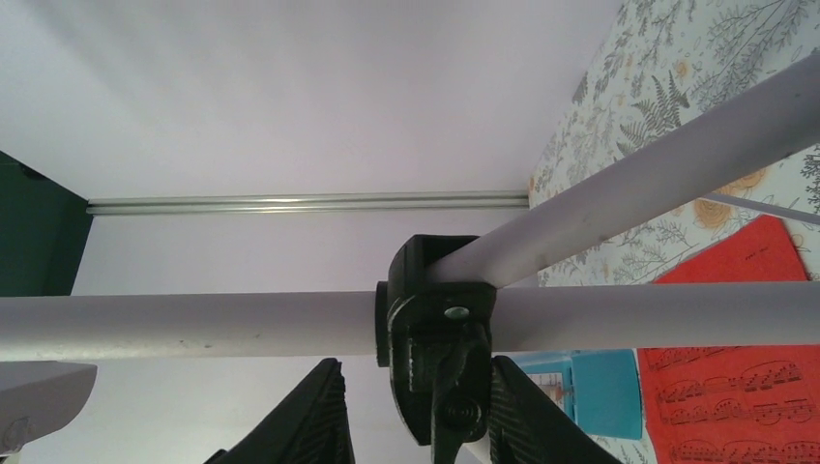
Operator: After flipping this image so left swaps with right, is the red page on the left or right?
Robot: left
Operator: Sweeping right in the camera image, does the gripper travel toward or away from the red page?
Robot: toward
